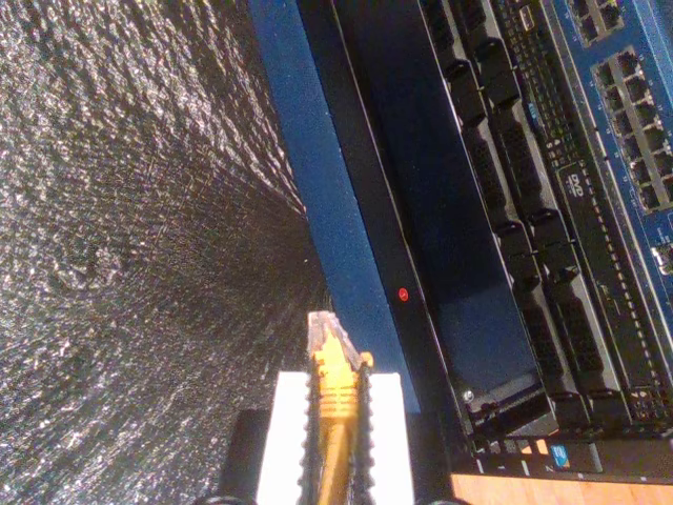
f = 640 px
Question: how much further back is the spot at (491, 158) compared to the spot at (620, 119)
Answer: 0.055 metres

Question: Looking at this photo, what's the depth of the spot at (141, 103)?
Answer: 0.414 metres

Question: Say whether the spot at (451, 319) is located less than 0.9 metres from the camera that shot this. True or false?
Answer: True

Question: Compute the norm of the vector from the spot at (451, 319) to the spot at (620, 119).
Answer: 0.205 metres

